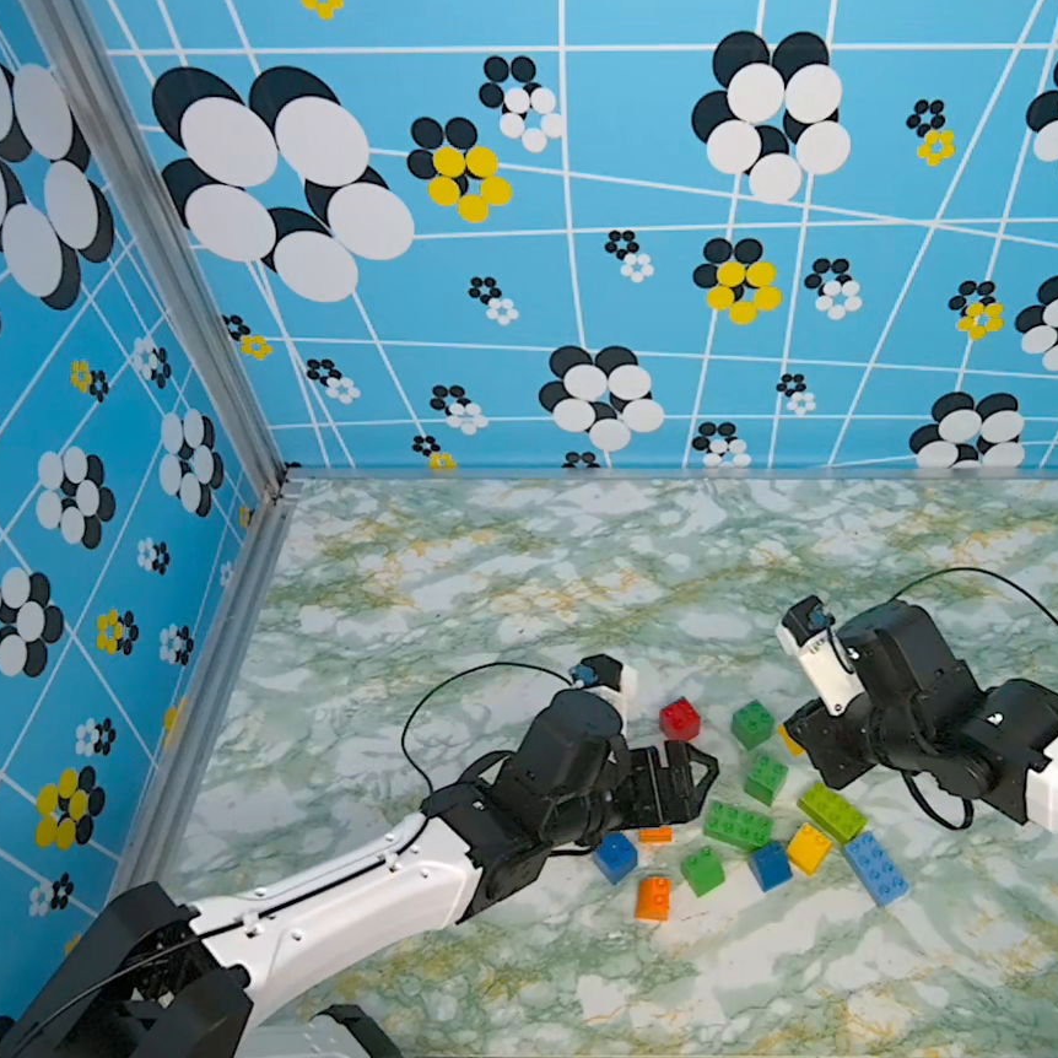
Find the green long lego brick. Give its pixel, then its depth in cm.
(730, 824), 90.1 cm
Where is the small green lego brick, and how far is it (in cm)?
(703, 868), 87.2 cm
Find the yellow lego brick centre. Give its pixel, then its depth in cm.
(809, 848), 88.2 cm
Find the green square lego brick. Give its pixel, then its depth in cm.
(752, 722), 95.4 cm
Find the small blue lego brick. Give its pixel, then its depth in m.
(771, 868), 0.883 m
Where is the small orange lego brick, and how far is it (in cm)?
(653, 901), 84.6 cm
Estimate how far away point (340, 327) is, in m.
1.087
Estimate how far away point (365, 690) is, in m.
1.017
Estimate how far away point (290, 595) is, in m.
1.105
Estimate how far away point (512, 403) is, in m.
1.188
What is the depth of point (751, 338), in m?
1.117
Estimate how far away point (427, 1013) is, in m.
0.808
